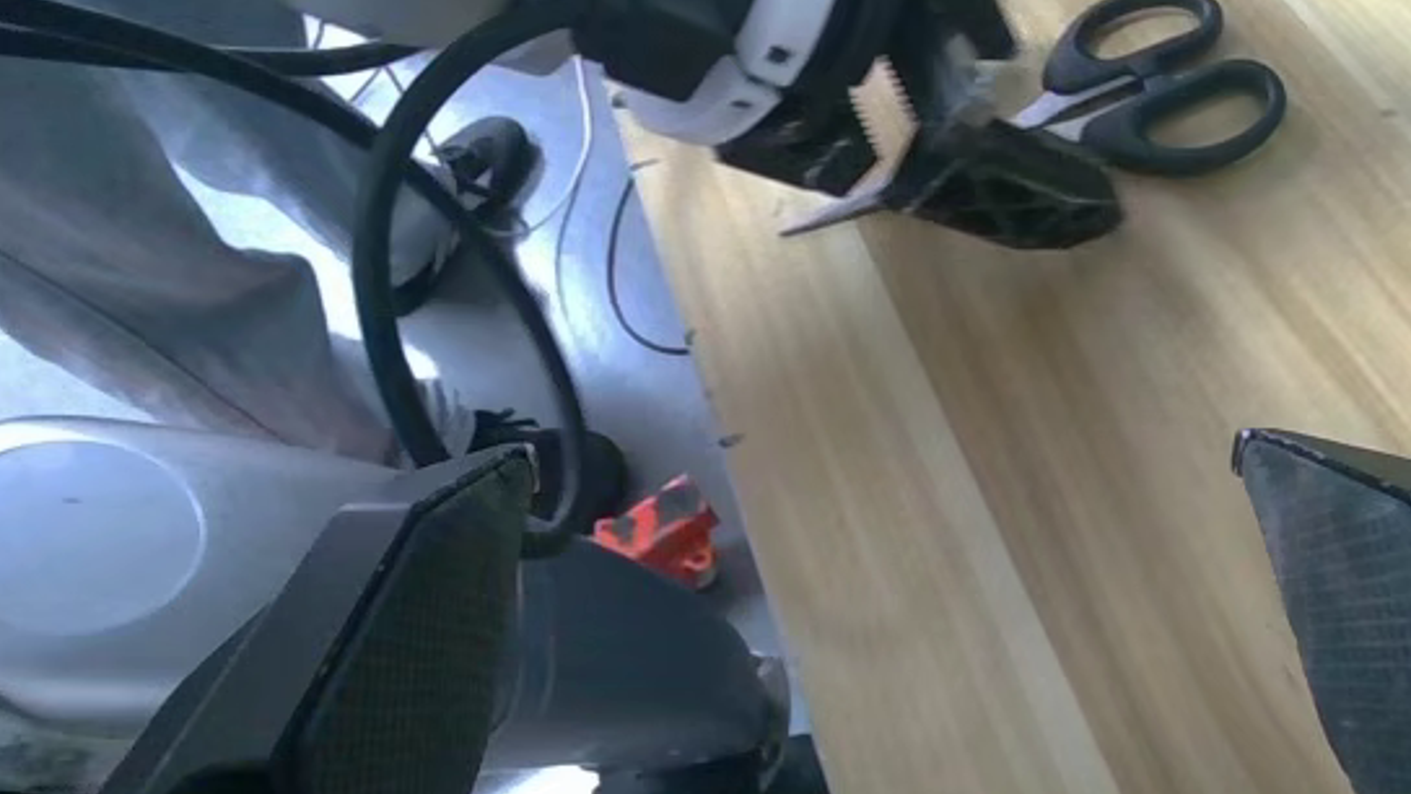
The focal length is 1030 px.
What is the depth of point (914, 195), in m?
0.216
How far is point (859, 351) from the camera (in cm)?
25.9
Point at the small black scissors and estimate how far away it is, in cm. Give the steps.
Position in the image: (1101, 102)
Edges: (1062, 38), (1274, 128)
Size in the image = sqrt((1274 - 1062)^2 + (128 - 38)^2) = 230 px
Actual size: about 6.3 cm
Distance = focal length * actual size / size in the image = 1030 * 6.3 / 230 = 28.2 cm
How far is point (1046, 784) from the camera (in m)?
0.202
